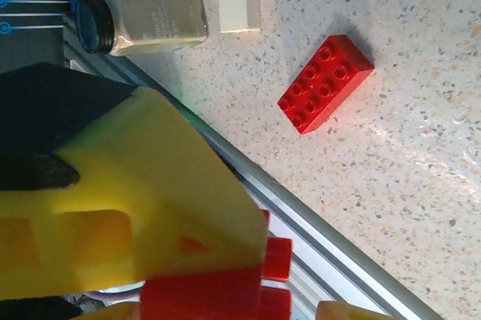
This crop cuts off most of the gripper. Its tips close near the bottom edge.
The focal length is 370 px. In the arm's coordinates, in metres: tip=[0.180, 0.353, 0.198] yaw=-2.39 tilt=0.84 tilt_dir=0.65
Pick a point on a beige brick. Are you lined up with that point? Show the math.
Beige brick: at (239, 3)
Spot straight below the gripper: (472, 158)
Gap right in the picture: about -0.172 m
Gap up in the picture: about 0.088 m
Picture right, in the arm's axes = (cos(yaw), sin(yaw)) = (cos(-2.39), sin(-2.39)) = (-0.731, -0.683)
Picture up, in the arm's axes = (-sin(yaw), cos(yaw)) = (0.683, -0.731)
Move = gap right * picture right + gap up * picture up = -0.172 * (-0.731, -0.683) + 0.088 * (0.683, -0.731) = (0.186, 0.053) m
Goal = tip + move = (0.180, 0.353) + (0.186, 0.053) = (0.366, 0.406) m
Length of the move = sqrt(0.186^2 + 0.053^2) = 0.193 m
Lined up (within 0.02 m)? 0.193 >= 0.02, so no
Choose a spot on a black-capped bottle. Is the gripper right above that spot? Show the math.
Black-capped bottle: at (140, 23)
Spot straight below the gripper: (472, 158)
Gap right in the picture: about -0.230 m
Gap up in the picture: about 0.075 m
Picture right, in the arm's axes = (cos(yaw), sin(yaw)) = (cos(-2.39), sin(-2.39)) = (-0.731, -0.683)
Picture up, in the arm's axes = (-sin(yaw), cos(yaw)) = (0.683, -0.731)
Move = gap right * picture right + gap up * picture up = -0.230 * (-0.731, -0.683) + 0.075 * (0.683, -0.731) = (0.219, 0.102) m
Goal = tip + move = (0.180, 0.353) + (0.219, 0.102) = (0.399, 0.455) m
Length of the move = sqrt(0.219^2 + 0.102^2) = 0.242 m
Lined up (within 0.02 m)? 0.242 >= 0.02, so no
